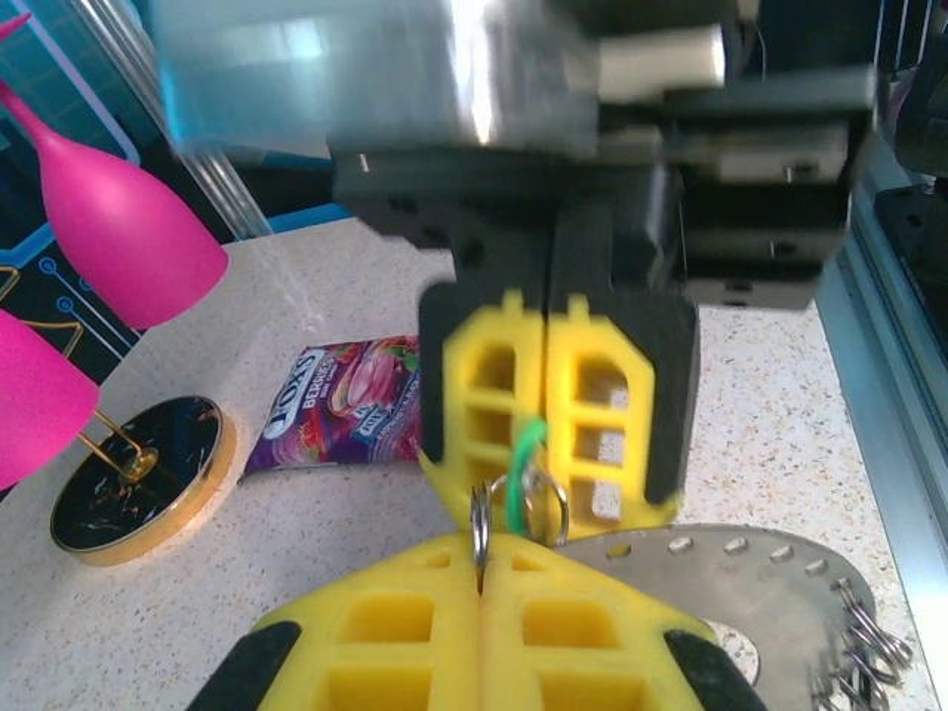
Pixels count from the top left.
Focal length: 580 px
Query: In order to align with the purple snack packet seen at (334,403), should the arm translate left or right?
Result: left
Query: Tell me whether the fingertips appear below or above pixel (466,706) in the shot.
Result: Above.
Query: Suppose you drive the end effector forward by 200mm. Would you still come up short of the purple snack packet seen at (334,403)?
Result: Yes.
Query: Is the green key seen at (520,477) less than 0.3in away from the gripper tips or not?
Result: No.
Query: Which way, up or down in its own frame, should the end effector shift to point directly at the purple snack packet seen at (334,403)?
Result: Down.
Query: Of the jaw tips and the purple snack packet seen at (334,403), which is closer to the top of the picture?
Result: The purple snack packet seen at (334,403).
